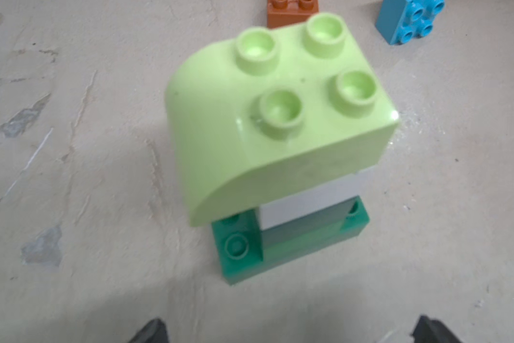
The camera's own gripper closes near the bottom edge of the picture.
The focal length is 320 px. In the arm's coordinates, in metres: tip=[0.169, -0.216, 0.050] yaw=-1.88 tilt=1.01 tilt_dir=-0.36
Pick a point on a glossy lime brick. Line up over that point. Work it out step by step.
Glossy lime brick: at (282, 111)
Going straight down, the gripper lands at: (292, 341)
Error right in the picture: about -0.007 m
Error up in the picture: about 0.036 m
Picture right, in the arm's axes = (cos(yaw), sin(yaw)) = (cos(-1.88), sin(-1.88)) = (-0.304, -0.953)
Picture up, in the arm's axes = (-sin(yaw), cos(yaw)) = (0.953, -0.304)
Move = error right * picture right + error up * picture up = -0.007 * (-0.304, -0.953) + 0.036 * (0.953, -0.304) = (0.036, -0.004) m
Goal = tip + move = (0.169, -0.216) + (0.036, -0.004) = (0.205, -0.220) m
Distance to move = sqrt(0.036^2 + (-0.004)^2) = 0.036 m
Lined up before the move (within 0.02 m)? 0.036 >= 0.02, so no
